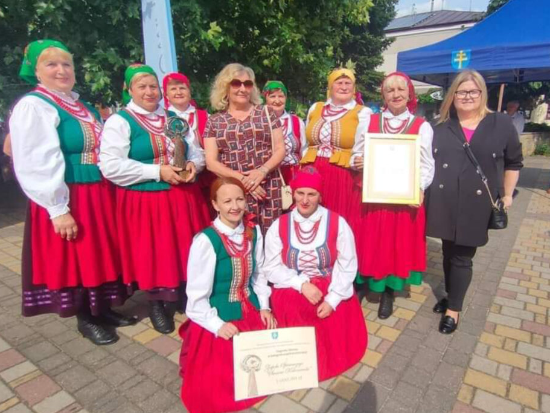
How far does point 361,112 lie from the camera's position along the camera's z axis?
10.3 ft

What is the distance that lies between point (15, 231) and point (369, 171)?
561 centimetres

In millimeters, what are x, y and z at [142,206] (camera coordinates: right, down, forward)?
(-948, 0, 2590)

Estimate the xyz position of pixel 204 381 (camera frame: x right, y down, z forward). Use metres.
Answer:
(-0.42, 1.04, 2.18)

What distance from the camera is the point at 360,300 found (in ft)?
11.6

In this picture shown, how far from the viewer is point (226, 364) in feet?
7.26

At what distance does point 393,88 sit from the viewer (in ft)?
9.10

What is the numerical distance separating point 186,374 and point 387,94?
242cm

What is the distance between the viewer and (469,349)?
2.83 metres

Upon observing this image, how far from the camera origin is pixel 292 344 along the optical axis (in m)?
2.14

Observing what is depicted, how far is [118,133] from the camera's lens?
2.41 metres

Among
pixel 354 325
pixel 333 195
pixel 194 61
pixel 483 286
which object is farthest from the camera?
pixel 194 61

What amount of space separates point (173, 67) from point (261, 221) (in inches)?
85.2

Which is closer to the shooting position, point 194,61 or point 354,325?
point 354,325

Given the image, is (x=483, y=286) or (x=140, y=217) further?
(x=483, y=286)

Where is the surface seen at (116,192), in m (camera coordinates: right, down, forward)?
(-1.15, -0.10, 2.62)

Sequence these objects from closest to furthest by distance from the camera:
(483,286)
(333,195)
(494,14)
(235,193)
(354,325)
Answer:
1. (235,193)
2. (354,325)
3. (333,195)
4. (483,286)
5. (494,14)

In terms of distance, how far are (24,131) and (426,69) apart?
24.2 feet

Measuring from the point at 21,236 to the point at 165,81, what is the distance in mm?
3894

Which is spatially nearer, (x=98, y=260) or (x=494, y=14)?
(x=98, y=260)

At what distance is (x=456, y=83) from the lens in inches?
105

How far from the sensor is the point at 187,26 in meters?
4.81

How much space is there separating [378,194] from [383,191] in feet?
0.11
